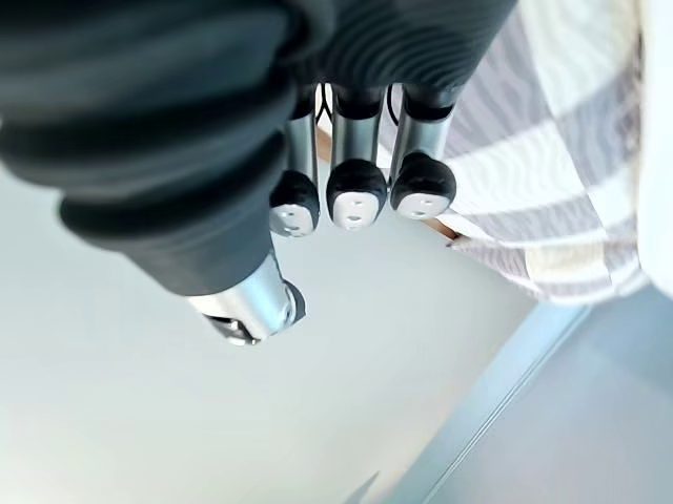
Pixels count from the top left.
In this image, the depth of the point at x=462, y=489 is roughly 1186 mm.
When the point at x=208, y=192 and the point at x=427, y=386 are compared by distance to the camera, the closer is the point at x=208, y=192.
The distance between the lens and the point at x=226, y=371 is 922 mm.
Seen from the camera, the point at x=445, y=310 lies at a depth of 1103 mm.
